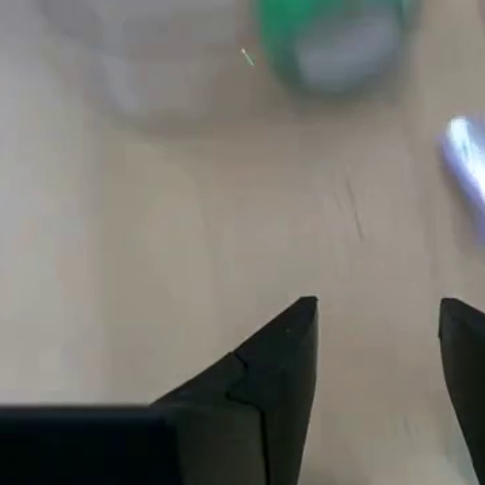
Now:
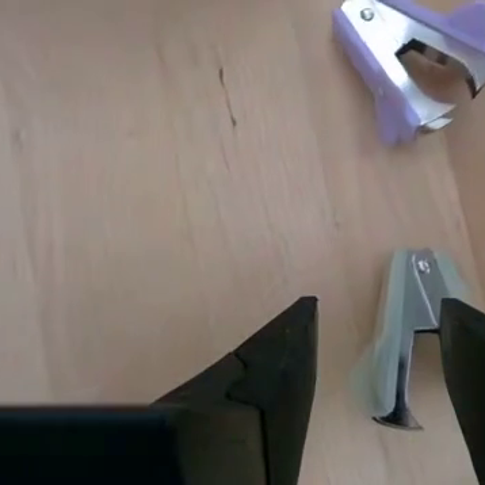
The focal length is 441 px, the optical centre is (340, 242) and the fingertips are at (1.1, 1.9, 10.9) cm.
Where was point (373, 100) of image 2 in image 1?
[475, 216]
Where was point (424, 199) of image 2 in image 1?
out of view
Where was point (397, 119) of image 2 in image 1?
out of view
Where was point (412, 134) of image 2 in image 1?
out of view
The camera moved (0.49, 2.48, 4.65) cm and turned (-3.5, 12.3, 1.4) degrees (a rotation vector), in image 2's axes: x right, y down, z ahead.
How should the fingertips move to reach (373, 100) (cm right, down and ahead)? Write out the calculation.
Match in image 1: (475, 216)
Lens distortion: small
Corrected for the turn = (475, 216) rotated by (3.5, -12.3, -1.4) degrees = (376, 188)
Shift in y = 188 - 100 = 88 px
Pixels from centre = 188 - 242 = -54 px
Depth = (focal length · move down - pixels from centre · move ahead) / shift = (441 · 2.48 - (-54) · 4.65) / 88 = (1093.68 - (-251.1)) / 88 = 1344.78 / 88 = 15.3 cm
Right of the camera = (x - centre x) · depth / focal length = (373 - 340) · 15.3 / 441 = 1.1 cm
Down from the camera = (y - centre y) · depth / focal length = (100 - 242) · 15.3 / 441 = -4.9 cm
From the fingertips = (right, down, depth) - fingertips = (1.1, -4.9, 15.3) - (1.1, 1.9, 10.9) = (0.0, -6.8, 4.4) cm
Would the fingertips close on that exact spot? no
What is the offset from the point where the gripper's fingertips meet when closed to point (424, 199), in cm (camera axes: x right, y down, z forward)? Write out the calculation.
Match in image 1: out of view, so can't triangulate
Depth ≈ 15.4 cm
Right of the camera = (x - centre x) · depth / focal length = (424 - 340) · 15.4 / 441 = 2.9 cm
Down from the camera = (y - centre y) · depth / focal length = (199 - 242) · 15.4 / 441 = -1.5 cm
From the fingertips = (right, down, depth) - fingertips = (2.9, -1.5, 15.4) - (1.1, 1.9, 10.9) = (1.8, -3.4, 4.5) cm
Would the fingertips close on that exact spot? no
